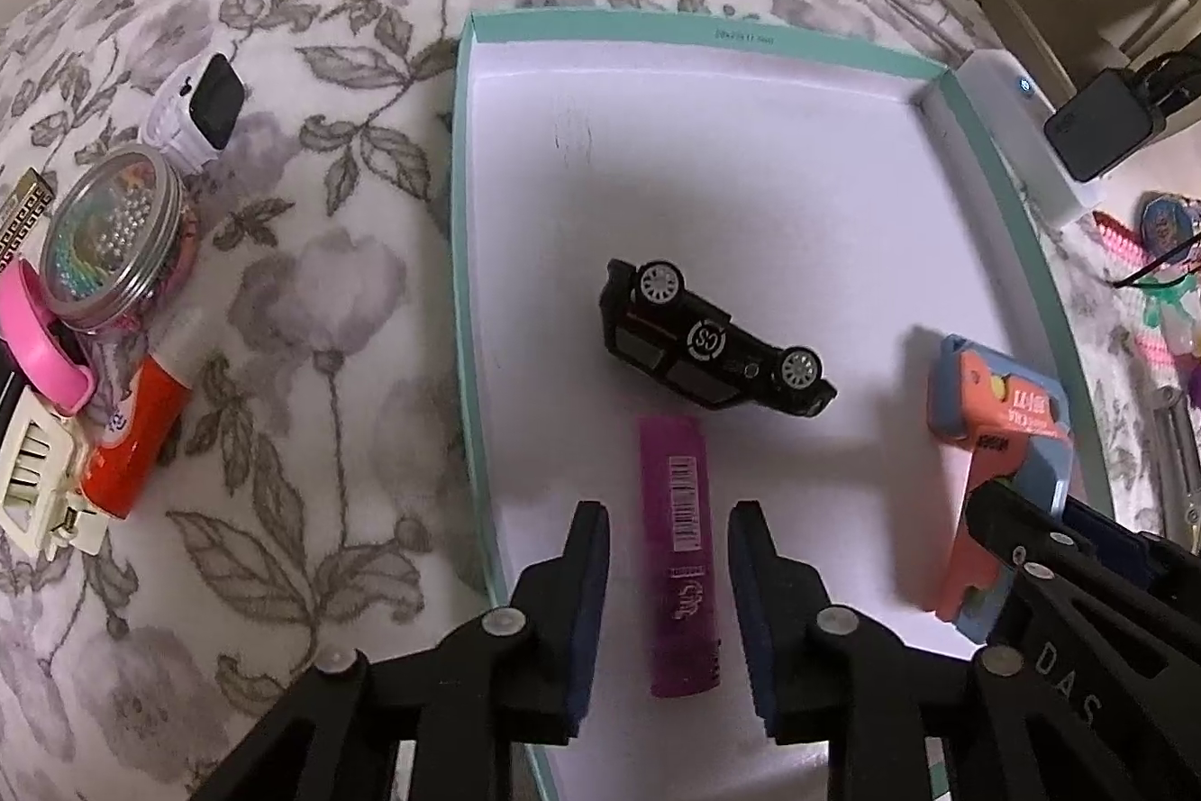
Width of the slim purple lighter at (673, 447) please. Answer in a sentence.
In reality, the slim purple lighter at (673, 447) is 0.7 inches wide.
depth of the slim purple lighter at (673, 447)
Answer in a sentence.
The photo places the slim purple lighter at (673, 447) at a depth of 6.1 inches.
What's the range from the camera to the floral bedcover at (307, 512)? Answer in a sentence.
The camera sees the floral bedcover at (307, 512) at a depth of 5.3 inches.
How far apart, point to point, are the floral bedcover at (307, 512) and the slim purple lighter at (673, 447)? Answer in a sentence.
The segment joining the floral bedcover at (307, 512) and the slim purple lighter at (673, 447) has a length of 4.4 inches.
